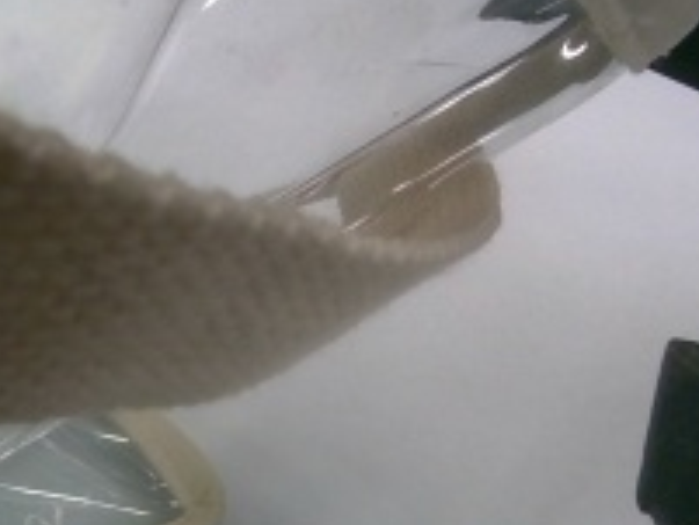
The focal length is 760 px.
Taking depth into account, the surface at (561, 161) and the surface at (568, 332) are 146 millimetres apart.
In camera coordinates, the surface at (220, 436) has a depth of 190 millimetres.
The surface at (408, 338) and the surface at (217, 439) are 84 millimetres apart.
Measured from the camera, the surface at (415, 502) is 196 millimetres away.
Between the surface at (432, 307) and the surface at (217, 439), the one closer to the camera is the surface at (217, 439).
